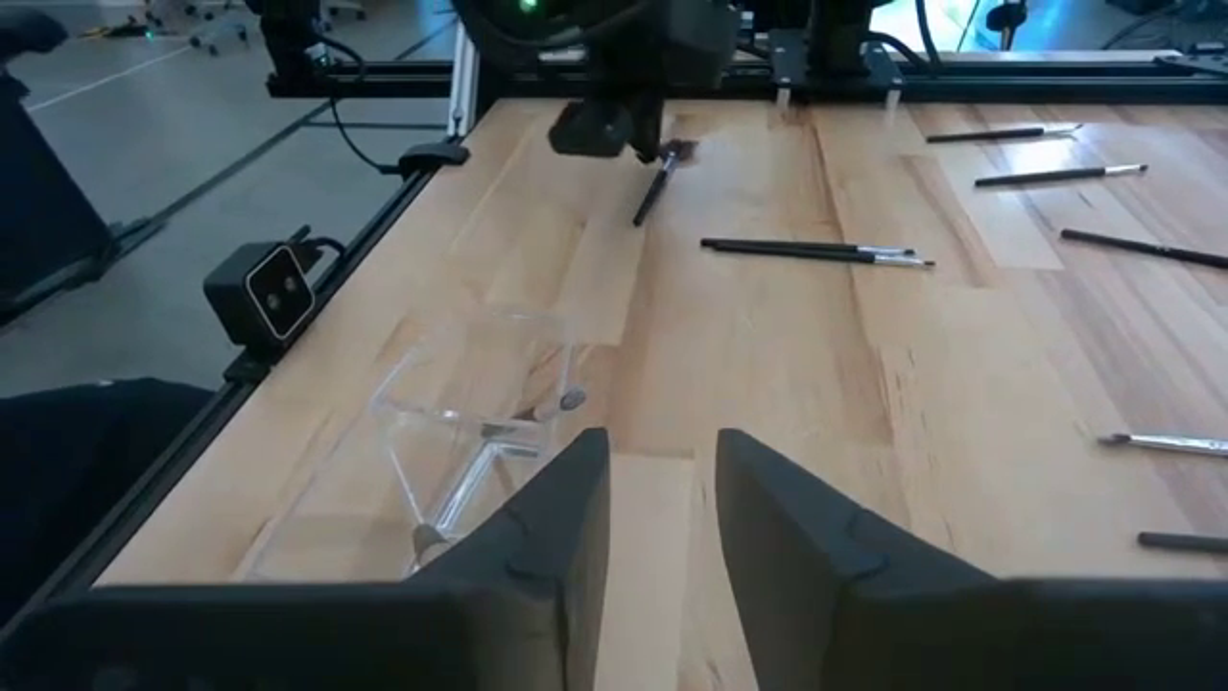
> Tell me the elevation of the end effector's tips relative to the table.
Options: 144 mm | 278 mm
144 mm
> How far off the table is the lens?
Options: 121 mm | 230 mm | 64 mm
230 mm
